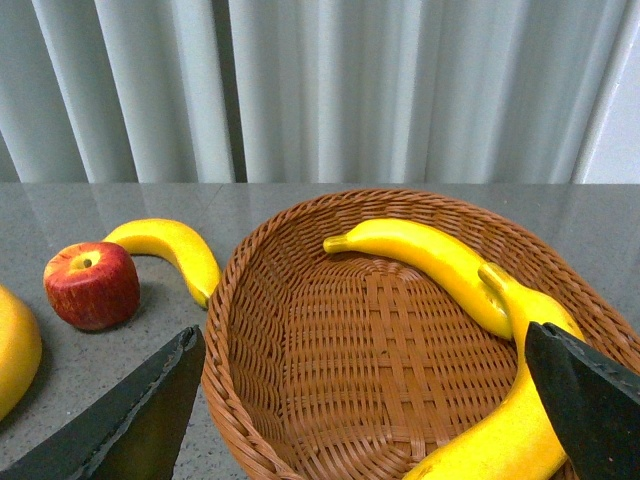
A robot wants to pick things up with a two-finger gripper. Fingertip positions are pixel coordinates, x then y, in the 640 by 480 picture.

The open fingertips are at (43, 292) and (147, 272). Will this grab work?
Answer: Yes

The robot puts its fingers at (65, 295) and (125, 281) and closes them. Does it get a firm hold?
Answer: No

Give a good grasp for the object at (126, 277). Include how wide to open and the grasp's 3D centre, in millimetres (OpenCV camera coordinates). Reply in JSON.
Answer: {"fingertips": [[34, 305], [149, 272]], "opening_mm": 89, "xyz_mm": [-191, 37, 336]}

